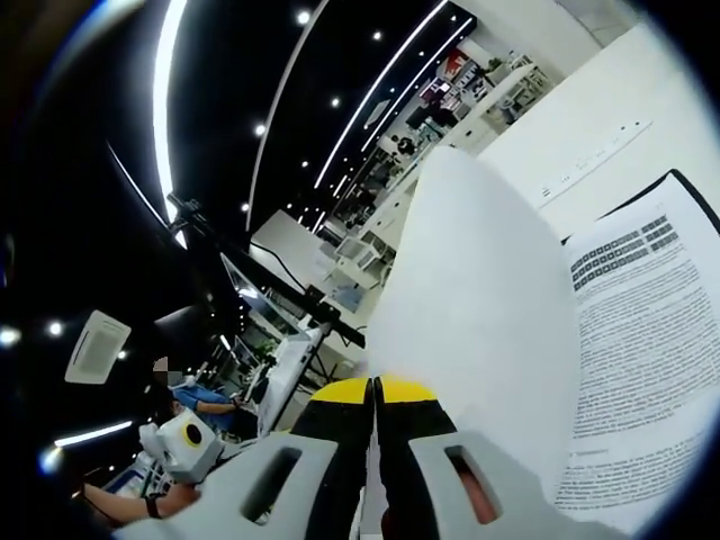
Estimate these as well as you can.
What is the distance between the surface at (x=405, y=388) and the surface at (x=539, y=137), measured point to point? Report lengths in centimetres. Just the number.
63.3

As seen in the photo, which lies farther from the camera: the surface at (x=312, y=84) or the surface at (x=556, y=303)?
surface at (x=312, y=84)

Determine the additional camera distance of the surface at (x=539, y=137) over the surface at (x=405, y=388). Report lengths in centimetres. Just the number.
29.9

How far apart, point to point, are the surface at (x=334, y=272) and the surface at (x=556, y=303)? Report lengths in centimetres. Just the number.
407.0

